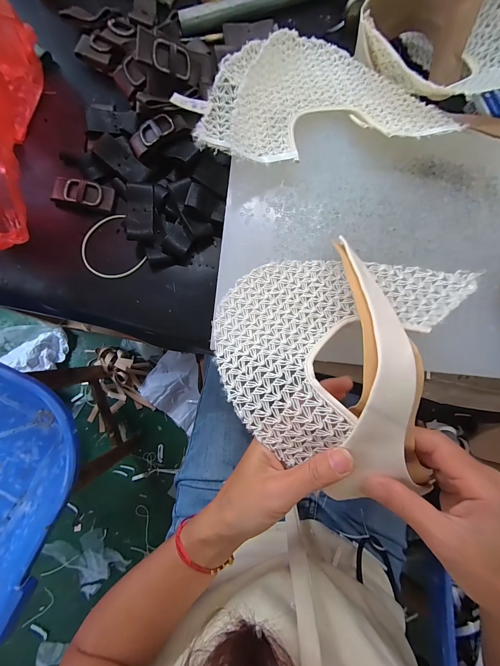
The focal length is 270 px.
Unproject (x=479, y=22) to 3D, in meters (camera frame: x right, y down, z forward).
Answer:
(0.245, -0.332, 0.288)

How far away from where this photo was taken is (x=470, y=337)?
27.1 centimetres

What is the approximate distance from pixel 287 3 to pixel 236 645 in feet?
2.033

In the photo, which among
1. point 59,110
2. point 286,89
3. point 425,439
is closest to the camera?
point 425,439

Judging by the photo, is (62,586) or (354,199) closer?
(354,199)

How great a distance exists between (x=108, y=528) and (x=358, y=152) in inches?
47.39

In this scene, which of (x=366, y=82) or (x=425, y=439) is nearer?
(x=425, y=439)

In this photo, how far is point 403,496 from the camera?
0.569 feet

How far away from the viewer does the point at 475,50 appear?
29.3 centimetres

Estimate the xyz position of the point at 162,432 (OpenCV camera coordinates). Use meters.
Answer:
(-0.304, 0.348, 0.936)

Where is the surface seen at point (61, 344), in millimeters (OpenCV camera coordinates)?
(-649, 39, 931)

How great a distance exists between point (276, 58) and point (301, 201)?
157 mm

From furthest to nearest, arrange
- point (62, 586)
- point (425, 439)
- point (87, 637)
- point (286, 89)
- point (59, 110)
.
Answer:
point (62, 586), point (59, 110), point (286, 89), point (87, 637), point (425, 439)

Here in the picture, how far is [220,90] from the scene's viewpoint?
10.30 inches

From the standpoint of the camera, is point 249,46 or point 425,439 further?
point 249,46

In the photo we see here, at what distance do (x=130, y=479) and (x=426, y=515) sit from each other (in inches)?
38.61

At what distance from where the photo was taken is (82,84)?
314 millimetres

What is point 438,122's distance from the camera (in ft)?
0.850

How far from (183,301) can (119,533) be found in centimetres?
100.3

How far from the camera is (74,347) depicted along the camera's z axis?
944mm

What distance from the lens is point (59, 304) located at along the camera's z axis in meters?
0.300

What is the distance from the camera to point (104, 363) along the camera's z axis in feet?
2.959

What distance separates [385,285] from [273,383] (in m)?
0.131
